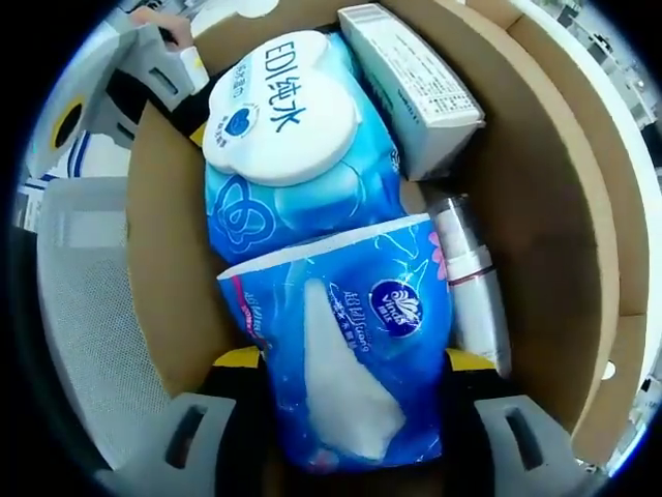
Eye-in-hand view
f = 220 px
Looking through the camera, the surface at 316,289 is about 7.5 centimetres away.
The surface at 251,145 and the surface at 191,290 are 7.1 centimetres apart.
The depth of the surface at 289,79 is 7.1 centimetres.
